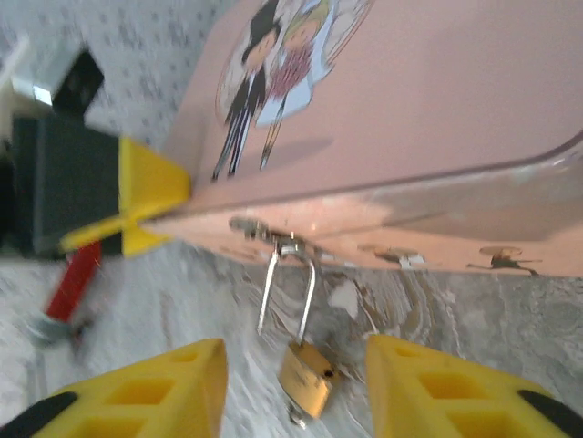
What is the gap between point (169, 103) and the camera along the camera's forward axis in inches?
26.00

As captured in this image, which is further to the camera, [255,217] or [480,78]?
[255,217]

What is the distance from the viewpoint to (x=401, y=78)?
104mm

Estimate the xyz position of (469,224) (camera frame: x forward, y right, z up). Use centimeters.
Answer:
(10.1, 5.0, -0.2)

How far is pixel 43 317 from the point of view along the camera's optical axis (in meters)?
0.489

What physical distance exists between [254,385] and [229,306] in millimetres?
67

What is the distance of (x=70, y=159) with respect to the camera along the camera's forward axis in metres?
0.135

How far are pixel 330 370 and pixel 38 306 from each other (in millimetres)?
608

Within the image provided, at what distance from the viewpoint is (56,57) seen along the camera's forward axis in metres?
0.190

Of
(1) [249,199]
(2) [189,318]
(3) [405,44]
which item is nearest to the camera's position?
(3) [405,44]

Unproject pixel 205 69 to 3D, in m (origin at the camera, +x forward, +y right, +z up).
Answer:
(0.246, -0.061, 0.103)

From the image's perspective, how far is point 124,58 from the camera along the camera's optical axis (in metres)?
0.605

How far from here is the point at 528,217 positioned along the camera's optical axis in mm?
88

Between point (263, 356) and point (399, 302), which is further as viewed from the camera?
point (263, 356)

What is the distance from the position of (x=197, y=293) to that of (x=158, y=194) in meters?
0.169

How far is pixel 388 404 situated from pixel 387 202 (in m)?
0.051

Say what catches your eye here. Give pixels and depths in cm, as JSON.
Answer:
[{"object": "tiny brass padlock", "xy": [310, 379], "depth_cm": 16.7}]

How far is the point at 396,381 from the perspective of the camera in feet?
0.225
